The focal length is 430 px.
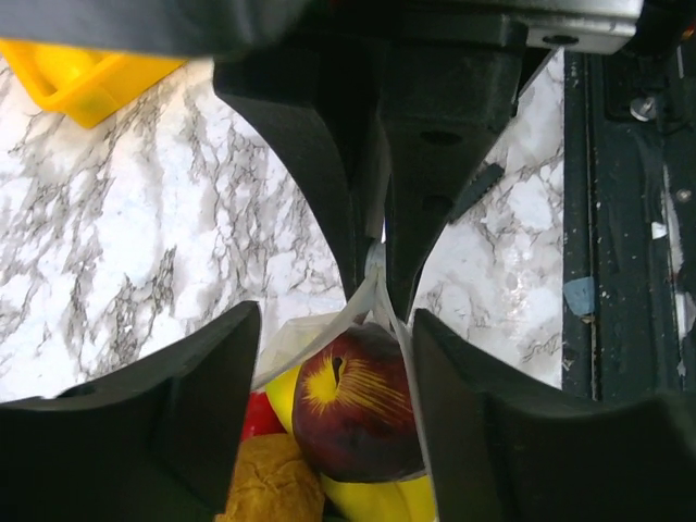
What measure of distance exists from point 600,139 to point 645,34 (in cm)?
11.3

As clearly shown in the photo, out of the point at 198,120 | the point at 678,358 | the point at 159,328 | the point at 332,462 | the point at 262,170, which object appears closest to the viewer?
the point at 332,462

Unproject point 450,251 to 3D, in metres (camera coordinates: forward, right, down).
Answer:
(0.401, 0.094, -0.014)

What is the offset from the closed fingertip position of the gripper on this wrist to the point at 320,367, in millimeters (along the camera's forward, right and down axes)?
(49, -8, 28)

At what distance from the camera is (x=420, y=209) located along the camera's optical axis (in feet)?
0.365

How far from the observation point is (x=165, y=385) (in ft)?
0.256

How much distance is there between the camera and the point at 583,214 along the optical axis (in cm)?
40.1

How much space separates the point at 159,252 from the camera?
1.426ft

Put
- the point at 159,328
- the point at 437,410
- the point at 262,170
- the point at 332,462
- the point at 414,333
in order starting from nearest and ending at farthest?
the point at 437,410
the point at 414,333
the point at 332,462
the point at 159,328
the point at 262,170

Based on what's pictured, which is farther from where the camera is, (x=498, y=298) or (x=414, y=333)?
(x=498, y=298)

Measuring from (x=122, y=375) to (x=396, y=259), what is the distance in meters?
0.080

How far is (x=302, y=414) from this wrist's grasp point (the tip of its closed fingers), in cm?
6.5

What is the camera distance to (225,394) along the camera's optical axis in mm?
109

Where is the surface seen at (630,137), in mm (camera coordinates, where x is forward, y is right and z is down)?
(419, 278, -128)

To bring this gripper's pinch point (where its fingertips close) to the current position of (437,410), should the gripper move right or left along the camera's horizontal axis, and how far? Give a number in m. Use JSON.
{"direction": "right", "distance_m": 0.028}

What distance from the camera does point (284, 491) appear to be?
180 mm

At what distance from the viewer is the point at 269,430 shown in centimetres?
21.8

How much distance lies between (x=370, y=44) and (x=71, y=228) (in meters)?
0.491

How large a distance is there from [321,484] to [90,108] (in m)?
0.483

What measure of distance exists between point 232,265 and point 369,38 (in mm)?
372

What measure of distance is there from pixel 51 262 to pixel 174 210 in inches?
5.54

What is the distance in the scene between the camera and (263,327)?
39.6 cm

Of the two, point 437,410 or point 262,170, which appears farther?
point 262,170

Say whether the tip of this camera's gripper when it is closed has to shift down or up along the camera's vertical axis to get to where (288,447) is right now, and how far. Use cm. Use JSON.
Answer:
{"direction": "down", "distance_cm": 6.6}

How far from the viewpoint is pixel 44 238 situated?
45.6 centimetres

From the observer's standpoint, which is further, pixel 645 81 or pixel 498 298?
pixel 645 81

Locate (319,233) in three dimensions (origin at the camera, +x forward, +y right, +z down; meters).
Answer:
(0.422, -0.031, -0.033)
